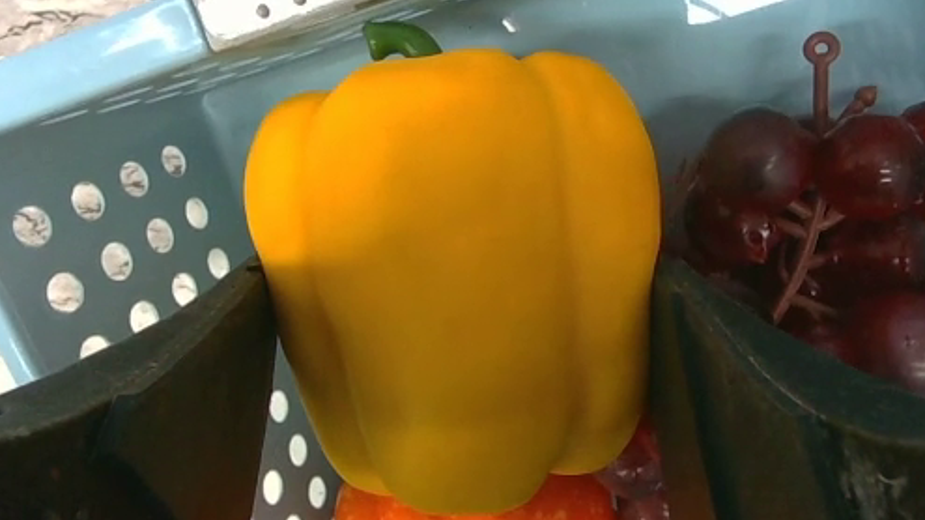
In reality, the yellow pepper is 0.07 metres wide.
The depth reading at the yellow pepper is 0.11 metres.
